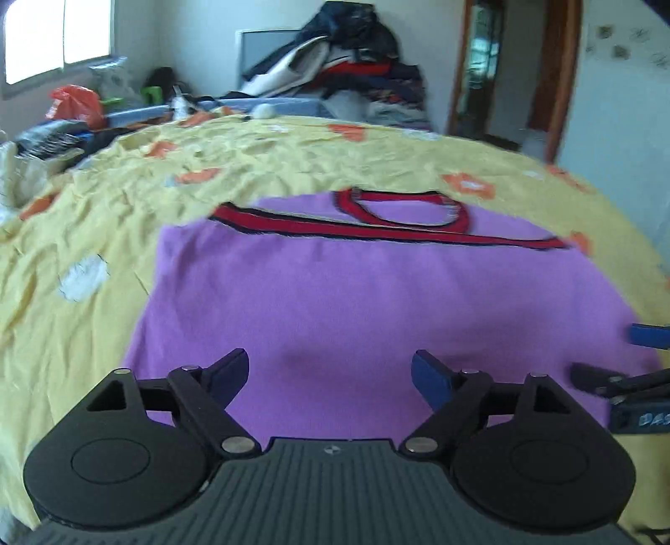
### Please report the distance between the lens and the spot at (147, 375).
The camera is 17.6 cm from the spot at (147, 375).

### Where along the depth axis is the spot at (514, 248), counting from the camera?
Around 32.0 cm.

### What's the depth of the spot at (561, 295) in this frame?
That's 25.7 cm.

### checking depth order, the spot at (454, 315) or the spot at (210, 426) nearer the camera?
I'd say the spot at (210, 426).

### Give me the range from the camera to the spot at (428, 120).
Close to 196.1 cm.

### Give me the direct distance from the spot at (210, 426) to the spot at (561, 295).
Estimated: 32.9 cm.

### How much distance separates the camera from the spot at (394, 195)?
Roughly 39.2 cm.

### How distant is the spot at (147, 375) from the spot at (394, 195)?
Around 34.5 cm, point to point.

